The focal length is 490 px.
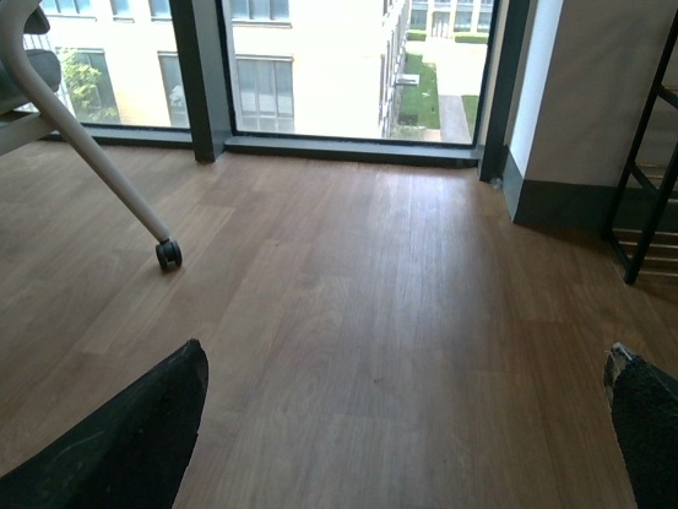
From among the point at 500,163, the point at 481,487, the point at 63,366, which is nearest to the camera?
the point at 481,487

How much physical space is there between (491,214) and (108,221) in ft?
2.967

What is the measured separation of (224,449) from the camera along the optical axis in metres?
0.632

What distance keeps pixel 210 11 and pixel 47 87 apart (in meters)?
0.826

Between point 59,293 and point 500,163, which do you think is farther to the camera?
point 500,163

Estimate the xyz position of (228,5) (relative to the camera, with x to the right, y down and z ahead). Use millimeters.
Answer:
(-347, -785, 1545)

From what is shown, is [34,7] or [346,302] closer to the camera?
[34,7]

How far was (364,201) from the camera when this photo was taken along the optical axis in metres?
1.237

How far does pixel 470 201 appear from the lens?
1.228 m

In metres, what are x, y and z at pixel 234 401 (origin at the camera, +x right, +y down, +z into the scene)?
(-0.147, 0.208, 0.696)

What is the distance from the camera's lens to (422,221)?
114.0cm

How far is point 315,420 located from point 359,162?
37.74 inches

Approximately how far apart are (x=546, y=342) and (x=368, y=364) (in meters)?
0.295

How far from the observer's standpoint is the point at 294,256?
1.015 metres

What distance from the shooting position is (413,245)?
3.419 feet

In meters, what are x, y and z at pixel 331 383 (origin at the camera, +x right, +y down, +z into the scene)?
(-0.010, 0.190, 0.721)

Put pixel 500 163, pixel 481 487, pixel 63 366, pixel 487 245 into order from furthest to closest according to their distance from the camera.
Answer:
pixel 500 163
pixel 487 245
pixel 63 366
pixel 481 487

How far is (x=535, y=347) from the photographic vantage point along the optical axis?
0.772 m

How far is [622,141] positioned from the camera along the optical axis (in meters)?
1.024

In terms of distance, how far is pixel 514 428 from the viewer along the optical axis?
64.7cm

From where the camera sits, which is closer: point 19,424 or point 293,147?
point 19,424

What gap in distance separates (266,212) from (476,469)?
0.775 meters

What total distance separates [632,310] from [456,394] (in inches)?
15.52
